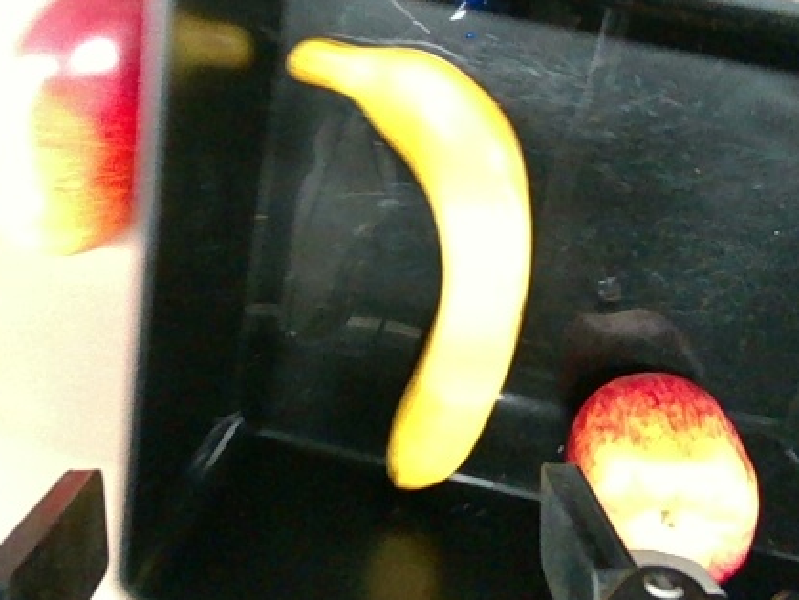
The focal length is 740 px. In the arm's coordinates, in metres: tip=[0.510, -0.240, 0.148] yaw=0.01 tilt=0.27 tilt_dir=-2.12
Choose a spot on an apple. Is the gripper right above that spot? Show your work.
Apple: at (656, 444)
Going straight down, the gripper lands at: (403, 236)
Offset right in the picture ≈ 0.096 m
Offset up in the picture ≈ -0.057 m
Picture right, in the arm's axes = (cos(yaw), sin(yaw)) = (cos(0.01), sin(0.01)) = (1.000, 0.010)
Picture up, in the arm's axes = (-sin(yaw), cos(yaw)) = (-0.010, 1.000)
Move = offset right × picture right + offset up × picture up = 0.096 × (1.000, 0.010) + (-0.057) × (-0.010, 1.000) = (0.097, -0.056) m
Target = tip + move = (0.510, -0.240) + (0.097, -0.056) = (0.607, -0.296) m
Distance to move = √(0.097² + (-0.056)²) = 0.112 m
Lined up (within 0.02 m)? 0.112 ≥ 0.02, so no
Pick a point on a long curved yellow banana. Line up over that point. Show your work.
Long curved yellow banana: at (448, 128)
Going straight down, the gripper lands at: (403, 236)
Offset right in the picture ≈ 0.020 m
Offset up in the picture ≈ 0.053 m
Picture right, in the arm's axes = (cos(yaw), sin(yaw)) = (cos(0.01), sin(0.01)) = (1.000, 0.010)
Picture up, in the arm's axes = (-sin(yaw), cos(yaw)) = (-0.010, 1.000)
Move = offset right × picture right + offset up × picture up = 0.020 × (1.000, 0.010) + 0.053 × (-0.010, 1.000) = (0.019, 0.053) m
Target = tip + move = (0.510, -0.240) + (0.019, 0.053) = (0.529, -0.187) m
Distance to move = √(0.019² + 0.053²) = 0.056 m
Lined up to begin with (within 0.02 m)? 0.056 ≥ 0.02, so no
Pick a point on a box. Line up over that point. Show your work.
Box: at (754, 167)
Going straight down, the gripper lands at: (403, 236)
Offset right in the picture ≈ 0.136 m
Offset up in the picture ≈ 0.032 m
Picture right, in the arm's axes = (cos(yaw), sin(yaw)) = (cos(0.01), sin(0.01)) = (1.000, 0.010)
Picture up, in the arm's axes = (-sin(yaw), cos(yaw)) = (-0.010, 1.000)
Move = offset right × picture right + offset up × picture up = 0.136 × (1.000, 0.010) + 0.032 × (-0.010, 1.000) = (0.136, 0.033) m
Target = tip + move = (0.510, -0.240) + (0.136, 0.033) = (0.646, -0.207) m
Distance to move = √(0.136² + 0.033²) = 0.140 m
Lined up to begin with (within 0.02 m)? 0.140 ≥ 0.02, so no
